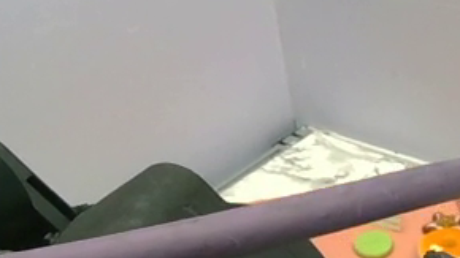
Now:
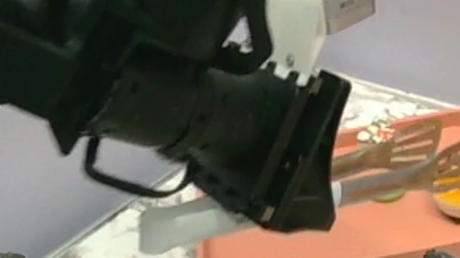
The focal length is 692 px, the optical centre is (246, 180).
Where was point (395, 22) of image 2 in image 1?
[385, 86]
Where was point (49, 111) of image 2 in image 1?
moved
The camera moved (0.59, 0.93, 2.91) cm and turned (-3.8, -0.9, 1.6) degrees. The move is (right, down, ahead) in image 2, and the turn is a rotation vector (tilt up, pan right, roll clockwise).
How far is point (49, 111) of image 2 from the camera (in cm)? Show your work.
Match in image 1: it moved, so can't triangulate
Depth by eye ~ 32.1 cm
